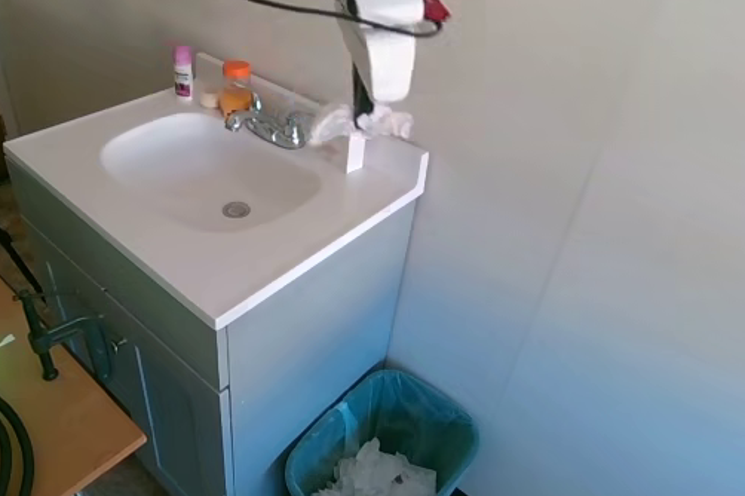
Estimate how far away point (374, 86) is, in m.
0.57
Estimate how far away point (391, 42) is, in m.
0.55
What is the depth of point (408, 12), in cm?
54.0
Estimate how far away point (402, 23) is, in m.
0.55
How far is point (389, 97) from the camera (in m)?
0.58
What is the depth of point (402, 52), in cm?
55.8
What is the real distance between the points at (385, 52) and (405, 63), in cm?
2.4
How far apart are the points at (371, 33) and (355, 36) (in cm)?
8.0
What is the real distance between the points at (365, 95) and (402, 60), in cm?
12.1
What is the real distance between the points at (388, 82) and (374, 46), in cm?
4.0
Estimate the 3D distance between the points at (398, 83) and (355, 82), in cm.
12.2
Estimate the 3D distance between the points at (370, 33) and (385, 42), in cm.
1.7
